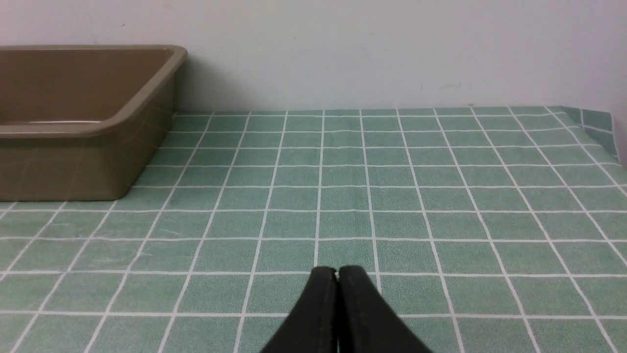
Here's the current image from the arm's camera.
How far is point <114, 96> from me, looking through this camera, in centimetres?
56.8cm
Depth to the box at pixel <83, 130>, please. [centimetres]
39.0cm
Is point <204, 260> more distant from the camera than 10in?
yes
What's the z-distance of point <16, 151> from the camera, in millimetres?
405mm
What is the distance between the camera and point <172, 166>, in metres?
0.501m
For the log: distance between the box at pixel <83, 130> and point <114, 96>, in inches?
7.8in
